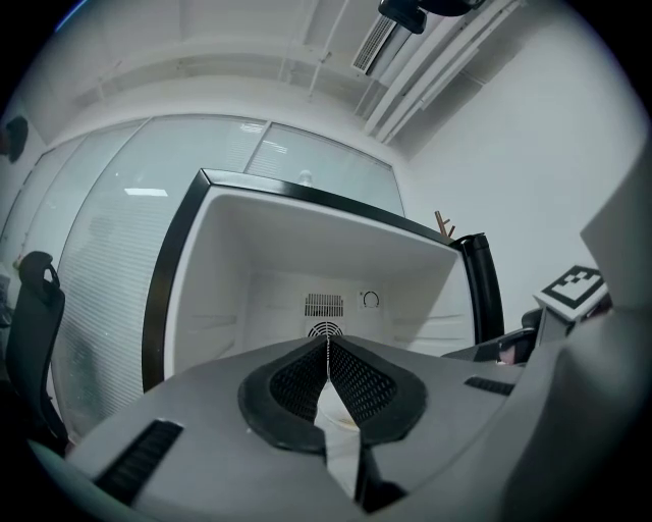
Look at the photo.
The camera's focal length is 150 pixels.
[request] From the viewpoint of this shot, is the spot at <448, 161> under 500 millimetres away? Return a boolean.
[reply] False
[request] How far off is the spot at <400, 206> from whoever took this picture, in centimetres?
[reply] 104.0 centimetres
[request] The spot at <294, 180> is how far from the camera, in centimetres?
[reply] 78.1 centimetres
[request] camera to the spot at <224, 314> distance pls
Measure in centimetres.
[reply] 16.8 centimetres
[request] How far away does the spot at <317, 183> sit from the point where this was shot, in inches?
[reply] 32.7 inches
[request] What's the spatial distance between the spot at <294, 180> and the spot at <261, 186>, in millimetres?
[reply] 757 millimetres
